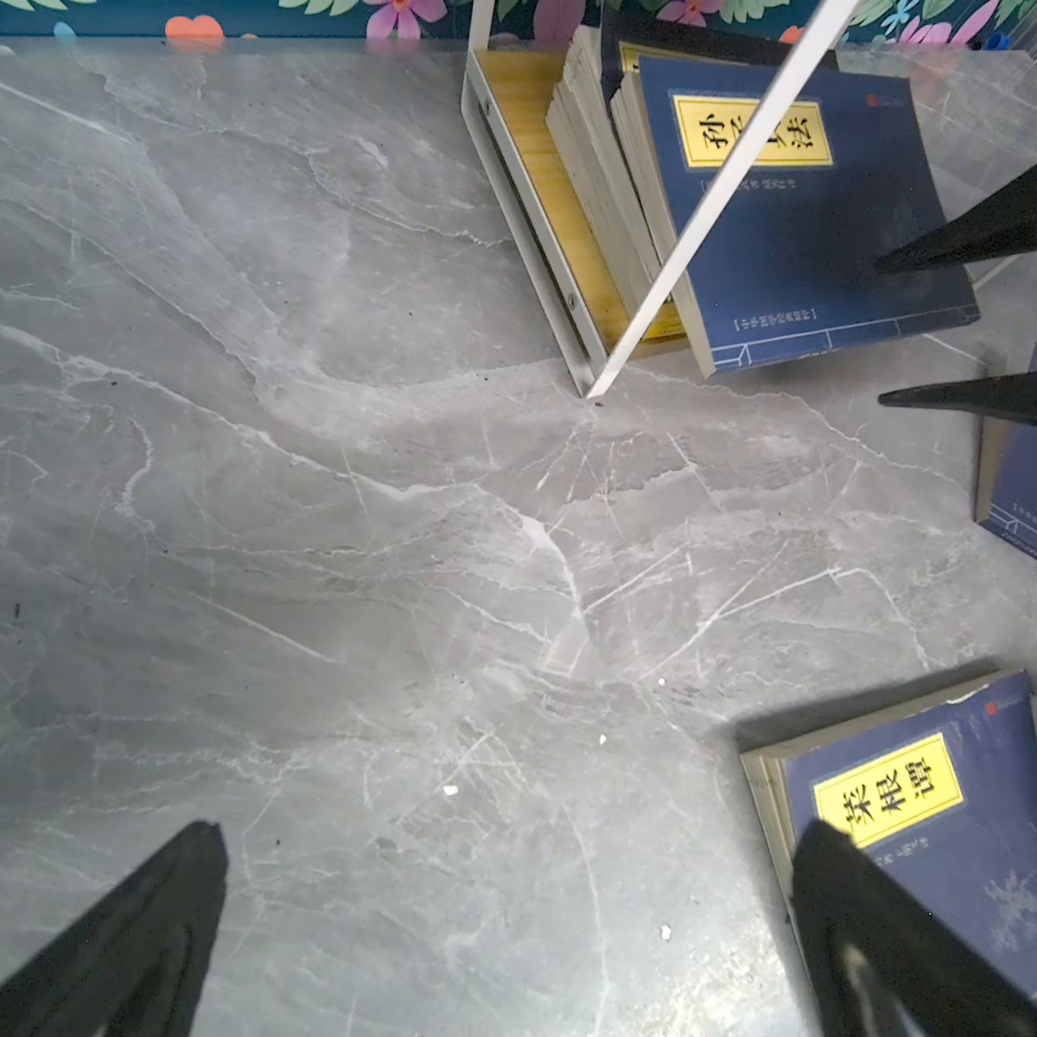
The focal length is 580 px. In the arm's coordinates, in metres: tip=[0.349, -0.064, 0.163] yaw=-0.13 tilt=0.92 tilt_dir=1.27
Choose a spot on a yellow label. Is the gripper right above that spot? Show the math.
Yellow label: at (900, 790)
Where the gripper would land: (421, 834)
Error right in the image ≈ 0.222 m
Error up in the image ≈ 0.015 m
Image right, in the arm's axes = (cos(yaw), sin(yaw)) = (cos(-0.13), sin(-0.13)) = (0.992, -0.130)
Image up, in the arm's axes = (-sin(yaw), cos(yaw)) = (0.130, 0.992)
Move = error right × image right + error up × image up = 0.222 × (0.992, -0.130) + 0.015 × (0.130, 0.992) = (0.222, -0.014) m
Target = tip + move = (0.349, -0.064) + (0.222, -0.014) = (0.571, -0.078) m
Distance to move = √(0.222² + (-0.014)²) = 0.222 m
Lined up (within 0.02 m)? 0.222 ≥ 0.02, so no
